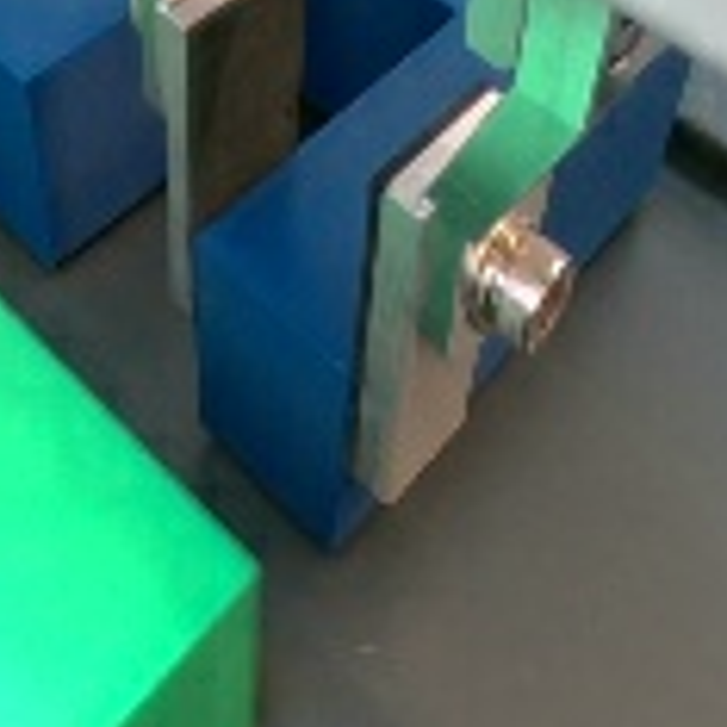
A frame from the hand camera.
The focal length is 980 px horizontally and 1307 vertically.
The spot at (9, 462) has a depth from the camera of 118mm.
In the comparison between the spot at (394, 320) and the spot at (40, 34), the closer to the camera is the spot at (394, 320).
From where the picture was taken, the spot at (152, 537) is about 114mm away.
Of the spot at (580, 208) and the spot at (618, 612), the lower depth value goes to the spot at (618, 612).
The depth of the spot at (338, 643) is 145mm.
